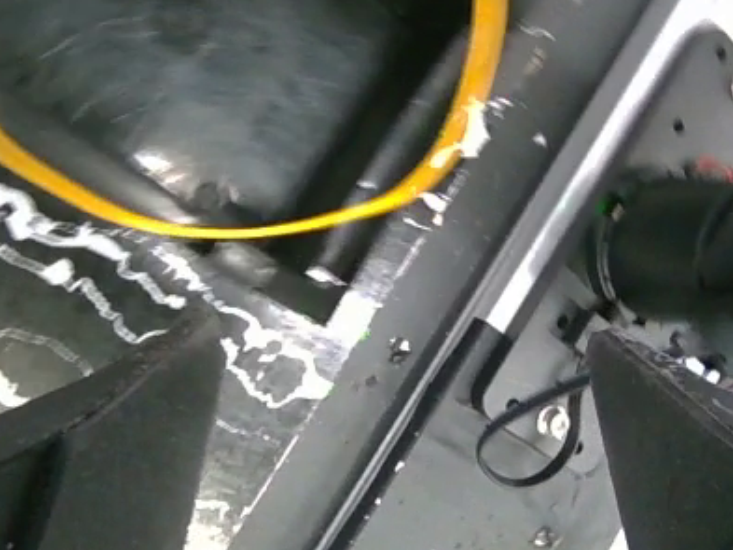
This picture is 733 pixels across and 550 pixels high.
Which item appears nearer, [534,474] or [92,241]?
[92,241]

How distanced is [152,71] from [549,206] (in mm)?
166

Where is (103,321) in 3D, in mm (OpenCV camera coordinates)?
(-87, 15, 248)

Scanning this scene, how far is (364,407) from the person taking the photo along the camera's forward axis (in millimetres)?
297

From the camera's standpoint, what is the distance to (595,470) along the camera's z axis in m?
0.319

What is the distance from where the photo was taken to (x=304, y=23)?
0.254m

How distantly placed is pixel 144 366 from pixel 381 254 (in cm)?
17.0

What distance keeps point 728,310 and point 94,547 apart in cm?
18.7

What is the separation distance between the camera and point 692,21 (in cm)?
31.4

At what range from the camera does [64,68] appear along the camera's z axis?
0.757ft

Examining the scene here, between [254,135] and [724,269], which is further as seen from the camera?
[254,135]

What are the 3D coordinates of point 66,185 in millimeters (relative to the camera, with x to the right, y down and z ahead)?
(-96, -29, 238)

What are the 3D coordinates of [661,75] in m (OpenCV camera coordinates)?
(0.131, -0.088, 0.310)

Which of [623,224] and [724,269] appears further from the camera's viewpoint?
[623,224]

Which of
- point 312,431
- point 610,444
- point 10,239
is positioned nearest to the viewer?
point 610,444

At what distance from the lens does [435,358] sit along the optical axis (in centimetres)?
30.3

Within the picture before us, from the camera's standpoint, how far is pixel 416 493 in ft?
0.972

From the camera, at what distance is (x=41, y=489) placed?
79mm

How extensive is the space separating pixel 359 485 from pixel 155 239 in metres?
0.127

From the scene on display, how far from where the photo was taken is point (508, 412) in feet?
0.974

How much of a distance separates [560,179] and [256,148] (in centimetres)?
13.3

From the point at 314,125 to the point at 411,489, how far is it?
5.85 inches

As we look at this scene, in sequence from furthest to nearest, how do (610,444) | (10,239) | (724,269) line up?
1. (10,239)
2. (724,269)
3. (610,444)
